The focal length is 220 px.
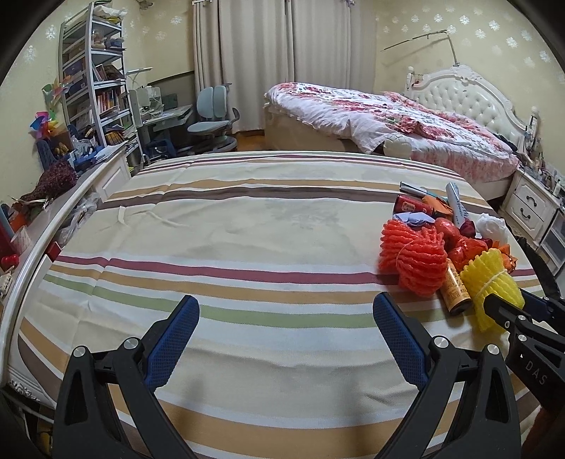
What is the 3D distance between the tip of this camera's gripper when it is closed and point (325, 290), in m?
0.054

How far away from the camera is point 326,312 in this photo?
0.156 metres

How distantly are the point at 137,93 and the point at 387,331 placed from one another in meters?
2.353

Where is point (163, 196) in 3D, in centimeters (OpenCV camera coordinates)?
(-19.2, -6.5, 29.8)

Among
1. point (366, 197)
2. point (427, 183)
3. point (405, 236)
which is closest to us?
point (405, 236)

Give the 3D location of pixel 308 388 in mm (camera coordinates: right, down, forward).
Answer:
(15, 96, 113)

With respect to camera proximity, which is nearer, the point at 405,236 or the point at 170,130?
the point at 405,236

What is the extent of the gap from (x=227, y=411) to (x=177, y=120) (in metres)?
2.090

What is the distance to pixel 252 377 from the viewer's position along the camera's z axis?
4.70 inches

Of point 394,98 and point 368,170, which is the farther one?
point 394,98

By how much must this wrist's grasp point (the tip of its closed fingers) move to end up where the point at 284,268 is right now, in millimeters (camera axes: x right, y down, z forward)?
(0, -7, 60)

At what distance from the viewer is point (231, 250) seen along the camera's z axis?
20.8 centimetres

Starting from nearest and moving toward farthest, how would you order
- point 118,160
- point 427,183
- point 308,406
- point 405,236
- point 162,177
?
point 308,406, point 405,236, point 427,183, point 162,177, point 118,160

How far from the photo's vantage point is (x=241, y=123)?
98.08 inches

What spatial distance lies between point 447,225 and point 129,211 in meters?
0.422

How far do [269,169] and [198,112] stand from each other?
7.521ft

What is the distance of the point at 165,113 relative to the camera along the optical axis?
1.685 meters

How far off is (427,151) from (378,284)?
2.321 feet

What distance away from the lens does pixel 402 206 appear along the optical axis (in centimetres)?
23.7

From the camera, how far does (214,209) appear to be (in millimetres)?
264

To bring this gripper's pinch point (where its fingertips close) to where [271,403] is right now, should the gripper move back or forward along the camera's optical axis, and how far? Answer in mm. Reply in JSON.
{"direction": "back", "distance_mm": 24}

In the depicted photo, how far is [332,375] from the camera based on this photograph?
0.119 m

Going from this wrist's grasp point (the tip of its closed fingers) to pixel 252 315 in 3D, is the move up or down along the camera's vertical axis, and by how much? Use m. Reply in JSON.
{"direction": "down", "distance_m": 0.024}

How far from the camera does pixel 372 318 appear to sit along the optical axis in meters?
0.149

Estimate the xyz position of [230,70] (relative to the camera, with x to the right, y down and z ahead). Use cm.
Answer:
(-65.2, -198.7, 194.4)

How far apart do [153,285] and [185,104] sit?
9.221 ft

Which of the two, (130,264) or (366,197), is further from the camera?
(366,197)
